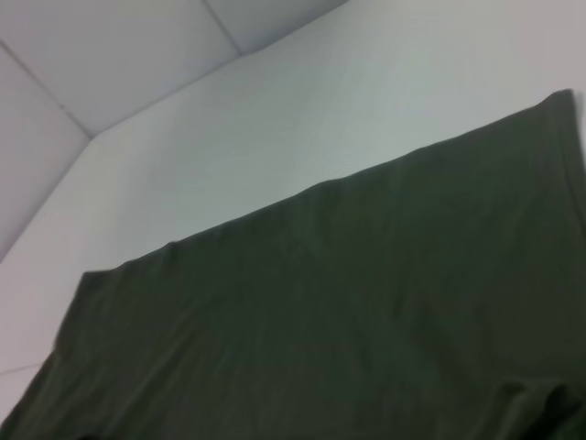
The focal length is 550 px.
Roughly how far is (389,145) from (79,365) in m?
0.343

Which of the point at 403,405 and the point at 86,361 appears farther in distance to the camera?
the point at 86,361

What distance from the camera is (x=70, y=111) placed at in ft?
3.474

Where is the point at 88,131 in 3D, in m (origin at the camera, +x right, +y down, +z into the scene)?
(-0.409, -0.176, 1.090)

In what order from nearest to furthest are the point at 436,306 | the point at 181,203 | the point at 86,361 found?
the point at 436,306 < the point at 86,361 < the point at 181,203

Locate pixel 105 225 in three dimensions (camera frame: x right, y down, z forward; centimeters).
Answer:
(-25.9, 0.4, 74.9)

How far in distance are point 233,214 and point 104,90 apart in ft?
1.911

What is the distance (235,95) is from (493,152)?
49.4cm

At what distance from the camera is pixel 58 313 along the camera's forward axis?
63.6 cm

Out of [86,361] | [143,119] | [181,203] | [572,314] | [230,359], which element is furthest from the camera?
[143,119]

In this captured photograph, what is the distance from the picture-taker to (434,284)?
1.117ft

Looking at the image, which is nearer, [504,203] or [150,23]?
[504,203]

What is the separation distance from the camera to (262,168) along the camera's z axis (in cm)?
59.9

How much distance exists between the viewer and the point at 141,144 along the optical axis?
2.985ft

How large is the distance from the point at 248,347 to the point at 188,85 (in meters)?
0.684

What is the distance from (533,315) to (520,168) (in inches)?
4.75

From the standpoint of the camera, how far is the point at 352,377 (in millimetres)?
326

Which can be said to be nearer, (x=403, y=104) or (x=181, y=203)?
(x=403, y=104)

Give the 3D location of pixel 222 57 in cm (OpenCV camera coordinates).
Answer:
(-12.6, -27.2, 92.1)

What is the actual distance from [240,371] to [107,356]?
17.2 cm

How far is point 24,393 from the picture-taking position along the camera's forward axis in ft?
1.706

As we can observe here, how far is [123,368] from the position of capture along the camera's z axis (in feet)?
1.547

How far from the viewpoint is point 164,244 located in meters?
0.604
